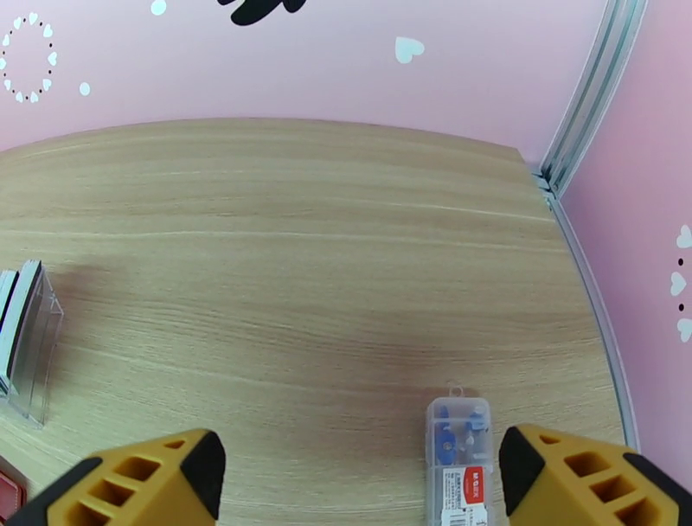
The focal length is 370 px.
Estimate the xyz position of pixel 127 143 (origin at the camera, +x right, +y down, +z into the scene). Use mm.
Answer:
(-294, -164, 368)

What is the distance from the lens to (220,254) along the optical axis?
28.0 cm

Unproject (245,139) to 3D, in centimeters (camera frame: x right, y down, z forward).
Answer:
(-12.9, -15.1, 38.2)

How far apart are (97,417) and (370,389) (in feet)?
0.642

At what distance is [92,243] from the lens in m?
0.270

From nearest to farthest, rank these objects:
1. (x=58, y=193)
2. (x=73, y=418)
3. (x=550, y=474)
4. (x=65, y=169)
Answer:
(x=550, y=474) → (x=73, y=418) → (x=58, y=193) → (x=65, y=169)

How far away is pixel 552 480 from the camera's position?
61 millimetres

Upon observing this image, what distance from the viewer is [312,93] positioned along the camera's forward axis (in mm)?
395

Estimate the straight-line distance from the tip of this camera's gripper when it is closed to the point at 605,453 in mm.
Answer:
64

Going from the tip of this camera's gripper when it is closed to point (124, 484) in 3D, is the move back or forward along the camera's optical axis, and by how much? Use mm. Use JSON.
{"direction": "back", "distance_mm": 35}

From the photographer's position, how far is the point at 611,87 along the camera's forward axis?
0.316m

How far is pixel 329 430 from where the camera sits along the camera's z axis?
0.209 m

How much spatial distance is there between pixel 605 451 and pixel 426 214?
289 mm

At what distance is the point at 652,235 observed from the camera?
11.03 inches

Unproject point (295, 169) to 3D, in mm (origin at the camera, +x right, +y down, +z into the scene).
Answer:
(-64, -104, 356)

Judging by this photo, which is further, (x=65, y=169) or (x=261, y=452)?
(x=65, y=169)

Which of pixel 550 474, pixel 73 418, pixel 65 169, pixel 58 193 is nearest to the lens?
pixel 550 474

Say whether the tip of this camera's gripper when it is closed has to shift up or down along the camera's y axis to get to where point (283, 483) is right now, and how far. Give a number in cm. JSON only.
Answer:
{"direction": "down", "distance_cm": 7.6}

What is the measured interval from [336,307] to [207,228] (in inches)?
5.29

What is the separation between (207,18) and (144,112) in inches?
6.43

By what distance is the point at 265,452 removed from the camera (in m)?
0.195

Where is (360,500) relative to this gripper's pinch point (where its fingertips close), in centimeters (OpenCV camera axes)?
(-0.1, 8.6, 9.4)

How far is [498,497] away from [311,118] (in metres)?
0.436

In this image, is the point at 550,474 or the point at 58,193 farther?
the point at 58,193

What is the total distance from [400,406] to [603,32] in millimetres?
481

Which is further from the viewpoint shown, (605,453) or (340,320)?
(340,320)

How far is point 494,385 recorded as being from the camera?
23.9 cm
